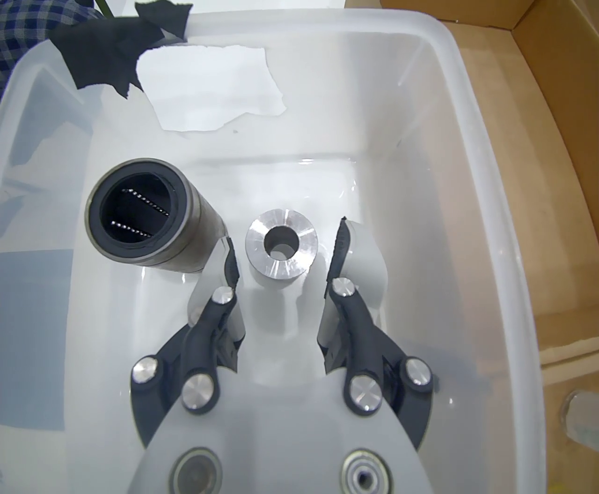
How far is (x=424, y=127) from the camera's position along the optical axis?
10.2cm

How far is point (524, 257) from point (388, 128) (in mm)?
155

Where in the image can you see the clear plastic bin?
[411,141]

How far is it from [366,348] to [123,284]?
0.17 metres

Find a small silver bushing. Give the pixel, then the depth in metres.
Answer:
(260,238), 0.119 metres

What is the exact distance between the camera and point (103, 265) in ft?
0.54

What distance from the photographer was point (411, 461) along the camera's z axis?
0.04 m

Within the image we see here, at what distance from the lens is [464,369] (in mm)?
81

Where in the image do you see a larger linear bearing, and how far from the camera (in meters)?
(187, 223), 0.101 meters

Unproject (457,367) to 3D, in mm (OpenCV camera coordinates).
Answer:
(69, 53, 85)

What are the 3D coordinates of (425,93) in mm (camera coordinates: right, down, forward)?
(64, -67, 99)

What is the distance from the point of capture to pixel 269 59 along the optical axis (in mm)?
106

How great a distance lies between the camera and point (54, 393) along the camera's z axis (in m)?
0.15

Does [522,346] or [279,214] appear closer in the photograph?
[522,346]

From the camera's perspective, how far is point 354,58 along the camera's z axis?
10.6 centimetres

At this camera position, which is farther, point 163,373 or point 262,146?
point 262,146

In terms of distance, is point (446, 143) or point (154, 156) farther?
point (154, 156)

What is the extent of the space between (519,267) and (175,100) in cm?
17.6

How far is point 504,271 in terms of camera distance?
0.223 feet

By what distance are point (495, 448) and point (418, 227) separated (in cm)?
9.0
